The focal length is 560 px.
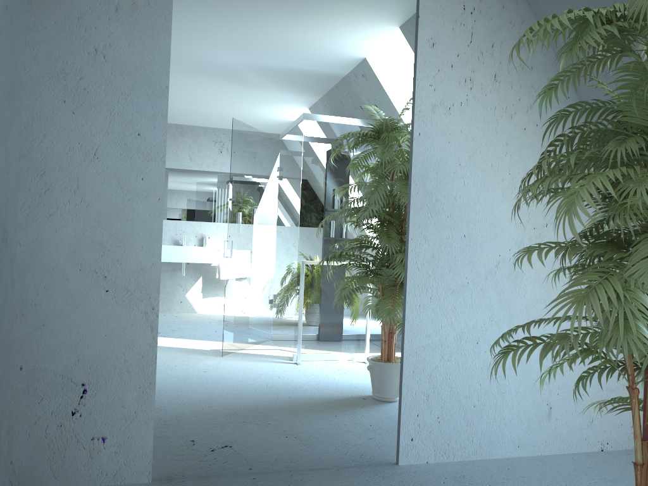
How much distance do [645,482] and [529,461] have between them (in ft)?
3.42

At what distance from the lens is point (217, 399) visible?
2.39 metres

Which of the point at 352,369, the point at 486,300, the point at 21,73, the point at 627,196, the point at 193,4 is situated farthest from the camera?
the point at 486,300

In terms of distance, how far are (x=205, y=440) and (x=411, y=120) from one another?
1.69 metres

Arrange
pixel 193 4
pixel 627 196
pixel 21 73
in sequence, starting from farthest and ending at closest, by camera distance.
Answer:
pixel 193 4, pixel 21 73, pixel 627 196

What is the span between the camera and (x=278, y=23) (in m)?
2.44

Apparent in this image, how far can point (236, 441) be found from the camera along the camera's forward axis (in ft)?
7.92

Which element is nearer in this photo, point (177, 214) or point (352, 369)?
point (177, 214)

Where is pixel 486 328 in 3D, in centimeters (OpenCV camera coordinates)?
(79, 42, 272)

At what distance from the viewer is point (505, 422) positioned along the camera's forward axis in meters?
2.75

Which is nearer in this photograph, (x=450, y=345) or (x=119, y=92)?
(x=119, y=92)

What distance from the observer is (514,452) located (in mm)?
2769

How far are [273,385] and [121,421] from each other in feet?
2.09

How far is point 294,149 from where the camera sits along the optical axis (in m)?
2.47

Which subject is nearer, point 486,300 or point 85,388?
point 85,388

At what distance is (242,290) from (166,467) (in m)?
0.80

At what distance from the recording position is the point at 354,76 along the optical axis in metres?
2.54

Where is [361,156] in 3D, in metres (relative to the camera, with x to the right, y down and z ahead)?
(0.17, -0.39, 2.55)

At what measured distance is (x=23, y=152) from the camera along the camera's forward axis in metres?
2.16

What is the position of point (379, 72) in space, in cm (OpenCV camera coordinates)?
(25, -78, 257)

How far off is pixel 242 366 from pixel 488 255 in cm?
128

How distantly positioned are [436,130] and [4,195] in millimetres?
1819

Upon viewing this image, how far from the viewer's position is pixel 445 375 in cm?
266
